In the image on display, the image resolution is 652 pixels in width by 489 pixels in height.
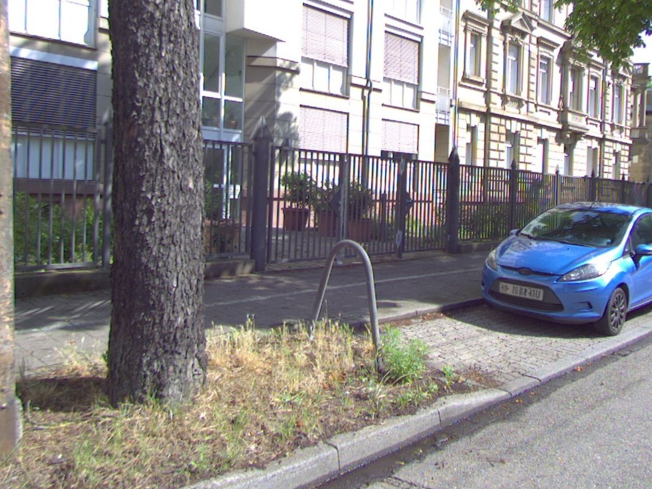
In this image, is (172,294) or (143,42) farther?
(172,294)

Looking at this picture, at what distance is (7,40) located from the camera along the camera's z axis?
2740 millimetres

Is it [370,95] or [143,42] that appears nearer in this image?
[143,42]

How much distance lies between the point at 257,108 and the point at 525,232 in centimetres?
1052

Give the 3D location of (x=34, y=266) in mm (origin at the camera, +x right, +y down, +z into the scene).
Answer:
(-3487, 240, 7039)

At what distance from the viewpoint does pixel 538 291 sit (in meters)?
6.81

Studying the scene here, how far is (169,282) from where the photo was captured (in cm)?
805

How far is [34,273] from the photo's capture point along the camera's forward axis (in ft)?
23.0

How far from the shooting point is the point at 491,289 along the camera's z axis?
7398 mm

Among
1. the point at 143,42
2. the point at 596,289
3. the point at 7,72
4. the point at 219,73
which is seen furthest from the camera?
the point at 219,73

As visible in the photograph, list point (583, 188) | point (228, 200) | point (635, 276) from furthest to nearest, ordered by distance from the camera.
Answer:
point (583, 188) → point (228, 200) → point (635, 276)

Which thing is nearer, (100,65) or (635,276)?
(635,276)

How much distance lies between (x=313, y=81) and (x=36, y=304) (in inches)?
505

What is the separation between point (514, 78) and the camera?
2627 cm

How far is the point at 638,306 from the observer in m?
7.33

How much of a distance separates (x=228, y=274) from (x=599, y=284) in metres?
5.02

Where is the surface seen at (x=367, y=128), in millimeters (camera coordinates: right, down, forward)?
(1369, -3717, 19235)

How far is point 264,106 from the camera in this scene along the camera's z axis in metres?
16.6

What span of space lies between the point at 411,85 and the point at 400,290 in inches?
571

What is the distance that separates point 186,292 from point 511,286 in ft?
13.2

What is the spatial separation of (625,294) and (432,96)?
51.7 feet

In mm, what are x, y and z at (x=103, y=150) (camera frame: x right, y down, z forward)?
(-4998, -2038, 13070)

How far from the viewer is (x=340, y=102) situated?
18.4 m
